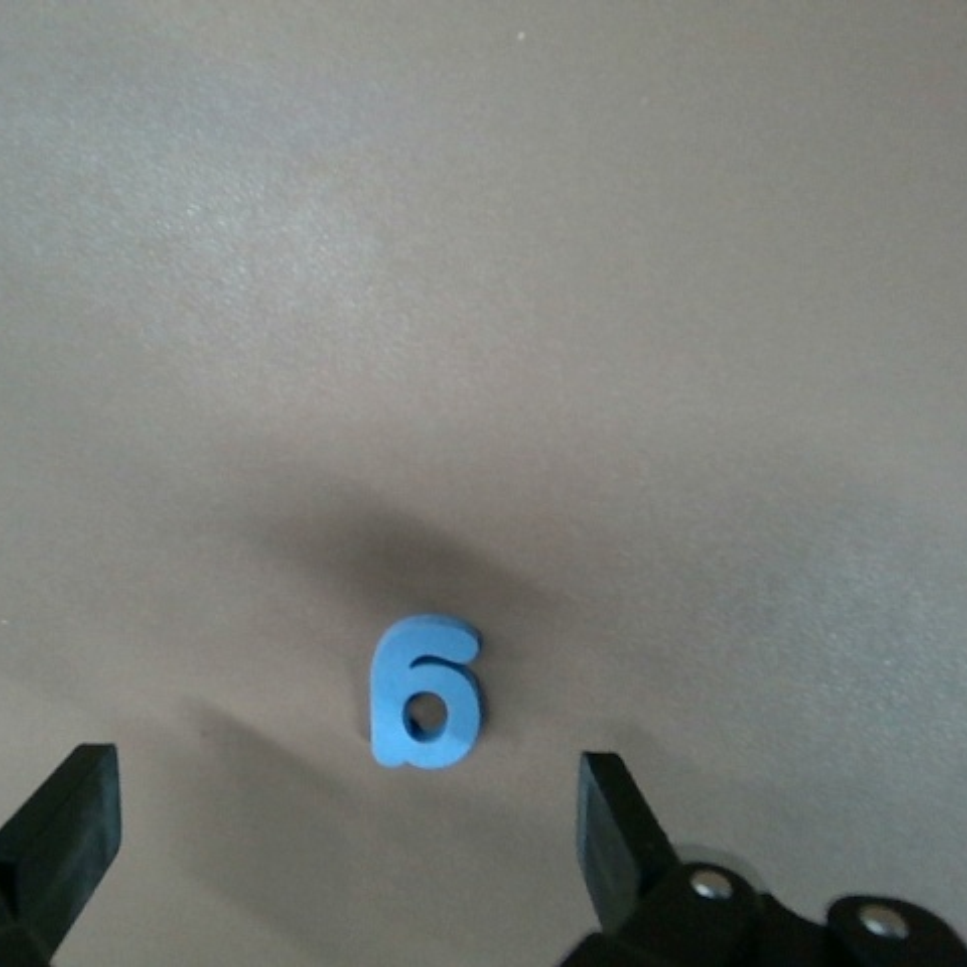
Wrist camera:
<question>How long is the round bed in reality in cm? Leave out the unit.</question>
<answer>No round bed visible</answer>
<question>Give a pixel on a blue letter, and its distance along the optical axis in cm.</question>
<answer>(428, 692), 17.6 cm</answer>
